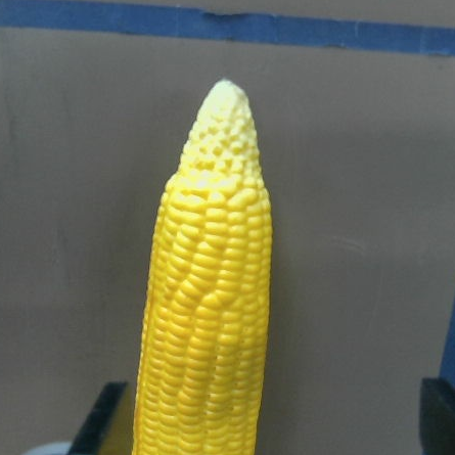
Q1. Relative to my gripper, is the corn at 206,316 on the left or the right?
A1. left

